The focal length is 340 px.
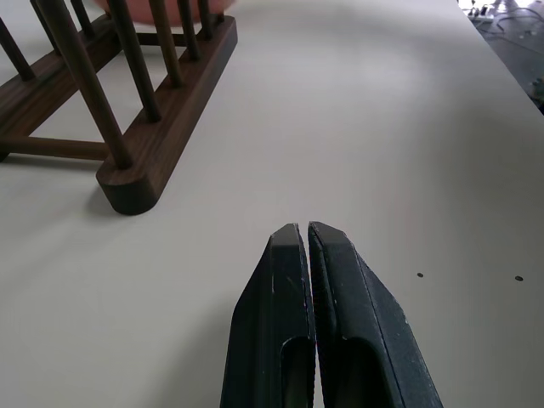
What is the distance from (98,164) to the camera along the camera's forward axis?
0.193 meters

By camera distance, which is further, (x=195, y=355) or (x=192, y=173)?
(x=192, y=173)

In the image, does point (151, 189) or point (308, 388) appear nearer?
point (308, 388)

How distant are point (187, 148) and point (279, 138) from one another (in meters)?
0.055

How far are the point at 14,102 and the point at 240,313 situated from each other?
230 millimetres

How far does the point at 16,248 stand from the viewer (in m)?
0.152

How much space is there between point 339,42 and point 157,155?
211 mm

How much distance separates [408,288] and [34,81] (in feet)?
0.870

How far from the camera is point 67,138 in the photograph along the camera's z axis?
21.1 centimetres

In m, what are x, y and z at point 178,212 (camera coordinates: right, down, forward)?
(-0.046, 0.004, 0.165)

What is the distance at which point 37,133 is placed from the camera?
0.708ft

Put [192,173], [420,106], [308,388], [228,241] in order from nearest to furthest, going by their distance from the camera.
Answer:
[308,388]
[228,241]
[192,173]
[420,106]

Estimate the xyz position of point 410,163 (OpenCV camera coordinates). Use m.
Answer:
(0.077, -0.023, 0.184)

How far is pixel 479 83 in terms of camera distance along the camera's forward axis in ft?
0.793

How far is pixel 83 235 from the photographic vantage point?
15.6 centimetres

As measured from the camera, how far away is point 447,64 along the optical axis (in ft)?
0.865

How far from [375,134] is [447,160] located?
43mm

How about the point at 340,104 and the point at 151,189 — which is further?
the point at 340,104

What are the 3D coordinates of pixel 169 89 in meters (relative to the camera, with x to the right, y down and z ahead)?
(-0.064, -0.072, 0.210)

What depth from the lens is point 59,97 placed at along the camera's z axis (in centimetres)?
23.7

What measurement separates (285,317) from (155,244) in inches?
4.15

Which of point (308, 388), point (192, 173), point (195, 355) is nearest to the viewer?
point (308, 388)

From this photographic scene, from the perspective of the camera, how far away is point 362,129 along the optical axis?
20.7cm
